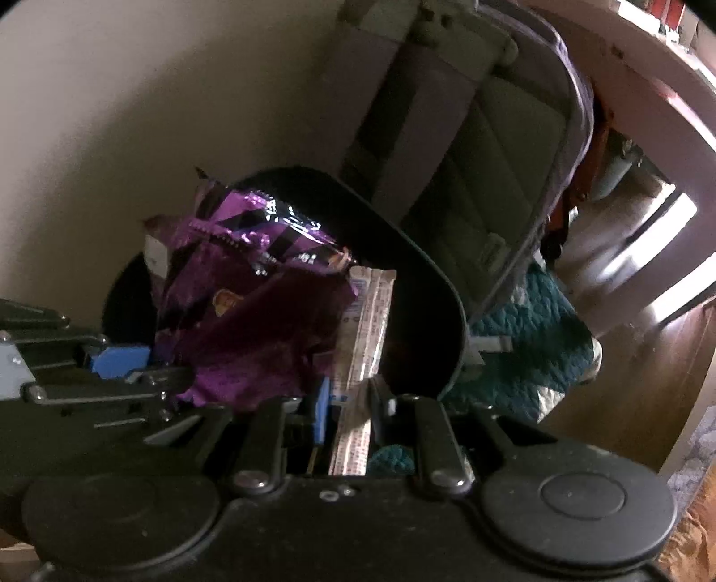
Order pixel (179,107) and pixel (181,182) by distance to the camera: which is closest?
Pixel (179,107)
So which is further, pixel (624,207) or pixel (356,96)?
Pixel (624,207)
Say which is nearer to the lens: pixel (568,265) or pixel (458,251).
Pixel (458,251)
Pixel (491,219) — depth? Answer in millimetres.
279 mm
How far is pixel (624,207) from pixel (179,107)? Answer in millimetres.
1570 mm
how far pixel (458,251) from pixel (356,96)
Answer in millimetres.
182 mm
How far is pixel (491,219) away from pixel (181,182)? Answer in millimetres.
379 mm
